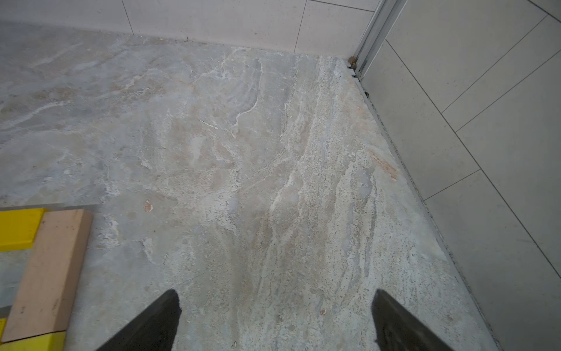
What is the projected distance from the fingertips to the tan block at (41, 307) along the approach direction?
3.1 cm.
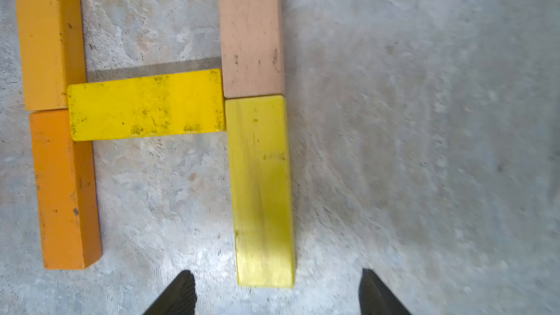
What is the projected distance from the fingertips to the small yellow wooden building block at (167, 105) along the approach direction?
6.4 cm.
